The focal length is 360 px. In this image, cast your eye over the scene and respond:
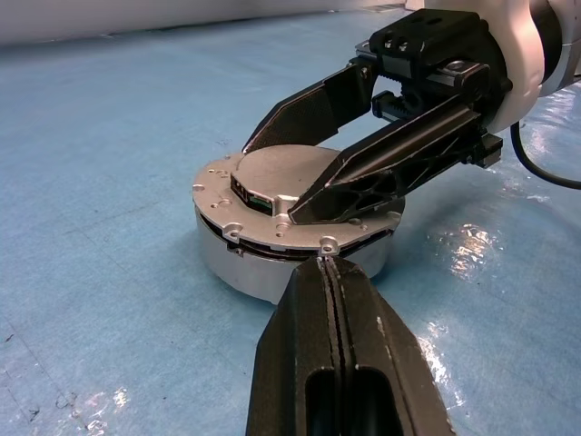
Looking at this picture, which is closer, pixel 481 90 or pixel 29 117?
pixel 481 90

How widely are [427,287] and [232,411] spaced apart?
106mm

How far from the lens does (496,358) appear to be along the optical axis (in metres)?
0.147

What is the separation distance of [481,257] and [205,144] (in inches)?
7.66

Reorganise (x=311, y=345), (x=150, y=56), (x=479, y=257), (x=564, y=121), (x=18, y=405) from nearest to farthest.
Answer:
(x=311, y=345)
(x=18, y=405)
(x=479, y=257)
(x=564, y=121)
(x=150, y=56)

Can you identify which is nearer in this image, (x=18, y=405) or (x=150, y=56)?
(x=18, y=405)

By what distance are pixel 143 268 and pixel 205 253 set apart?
3.5 centimetres

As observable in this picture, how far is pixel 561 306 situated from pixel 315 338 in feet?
0.548

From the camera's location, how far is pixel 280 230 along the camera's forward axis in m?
0.129

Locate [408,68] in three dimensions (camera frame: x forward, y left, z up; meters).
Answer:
(0.136, -0.046, 0.059)

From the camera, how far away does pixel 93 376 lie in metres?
0.126

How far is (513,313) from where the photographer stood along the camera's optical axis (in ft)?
0.545

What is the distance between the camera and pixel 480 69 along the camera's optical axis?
0.125 meters

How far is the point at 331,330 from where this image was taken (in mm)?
68

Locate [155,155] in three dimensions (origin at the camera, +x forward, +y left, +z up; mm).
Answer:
(246, 93, 46)

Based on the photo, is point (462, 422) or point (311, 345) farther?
point (462, 422)

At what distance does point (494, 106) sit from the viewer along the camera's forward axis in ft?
0.461

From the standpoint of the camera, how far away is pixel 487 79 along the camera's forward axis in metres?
0.130

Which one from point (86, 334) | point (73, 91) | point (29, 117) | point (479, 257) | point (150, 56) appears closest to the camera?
point (86, 334)

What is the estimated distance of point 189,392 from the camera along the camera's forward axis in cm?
12.5

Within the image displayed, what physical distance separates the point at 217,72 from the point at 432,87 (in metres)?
0.309

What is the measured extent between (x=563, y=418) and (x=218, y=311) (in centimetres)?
13.7

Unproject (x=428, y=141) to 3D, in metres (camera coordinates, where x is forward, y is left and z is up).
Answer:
(0.122, -0.047, 0.028)
